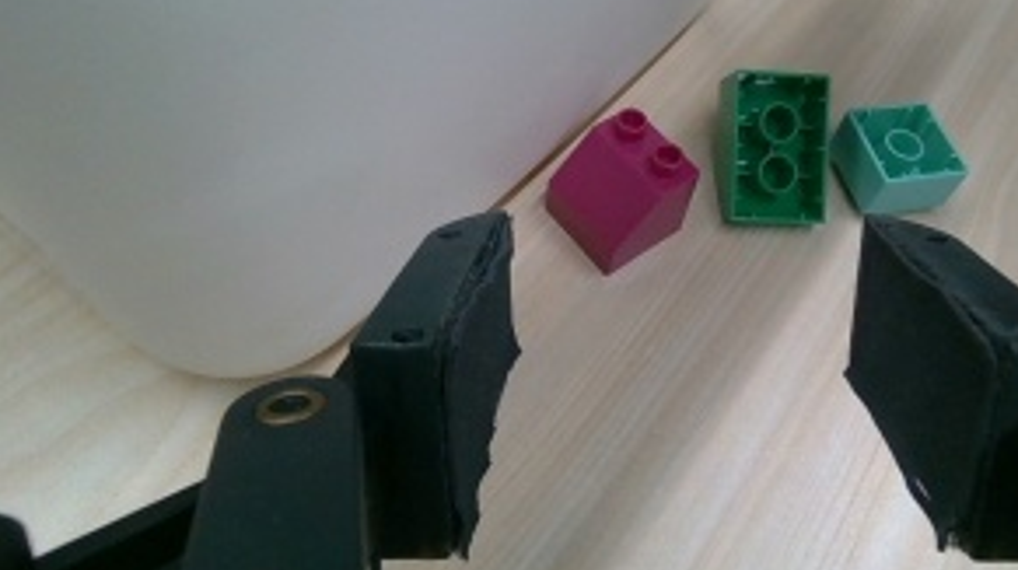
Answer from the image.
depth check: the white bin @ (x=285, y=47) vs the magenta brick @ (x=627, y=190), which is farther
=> The magenta brick.
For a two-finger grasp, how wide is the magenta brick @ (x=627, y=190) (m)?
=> 0.042 m.
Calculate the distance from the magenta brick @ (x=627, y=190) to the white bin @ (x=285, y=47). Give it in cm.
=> 11.5 cm.
